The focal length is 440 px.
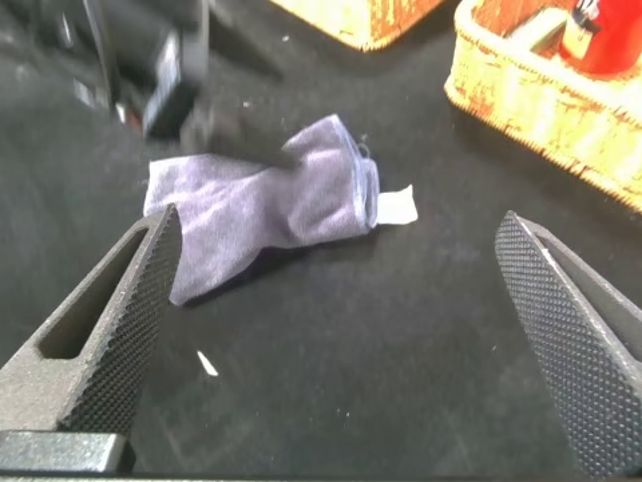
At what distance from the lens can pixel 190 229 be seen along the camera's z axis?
0.293m

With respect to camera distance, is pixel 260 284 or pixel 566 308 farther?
pixel 260 284

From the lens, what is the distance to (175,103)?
0.222m

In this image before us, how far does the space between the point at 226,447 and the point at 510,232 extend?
21.0 cm

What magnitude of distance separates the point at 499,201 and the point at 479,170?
29mm

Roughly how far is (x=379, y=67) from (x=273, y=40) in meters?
0.117

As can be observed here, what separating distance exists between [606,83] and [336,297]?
0.268m

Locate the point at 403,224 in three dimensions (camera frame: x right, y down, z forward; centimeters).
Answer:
(5.8, -1.2, 30.8)

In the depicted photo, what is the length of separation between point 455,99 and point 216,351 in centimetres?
26.7

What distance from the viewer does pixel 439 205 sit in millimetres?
311

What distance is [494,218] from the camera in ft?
0.985

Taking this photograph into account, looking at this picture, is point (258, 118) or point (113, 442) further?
point (258, 118)

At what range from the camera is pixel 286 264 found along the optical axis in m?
0.307

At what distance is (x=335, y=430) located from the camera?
0.249 m

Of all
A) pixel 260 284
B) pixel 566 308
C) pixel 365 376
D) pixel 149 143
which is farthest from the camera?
pixel 149 143

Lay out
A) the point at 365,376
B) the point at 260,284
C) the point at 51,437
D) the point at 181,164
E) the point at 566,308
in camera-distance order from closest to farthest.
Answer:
the point at 51,437 → the point at 566,308 → the point at 365,376 → the point at 260,284 → the point at 181,164

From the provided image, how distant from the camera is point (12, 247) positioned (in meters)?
0.346

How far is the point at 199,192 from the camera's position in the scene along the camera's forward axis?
322mm

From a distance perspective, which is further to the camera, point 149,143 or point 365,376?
point 149,143

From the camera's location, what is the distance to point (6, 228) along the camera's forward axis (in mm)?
356

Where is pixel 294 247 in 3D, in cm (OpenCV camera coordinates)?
(-1.9, 0.4, 31.1)

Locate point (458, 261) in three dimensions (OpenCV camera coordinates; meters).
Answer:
(0.090, 0.014, 0.289)

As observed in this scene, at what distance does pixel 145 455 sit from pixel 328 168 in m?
0.216
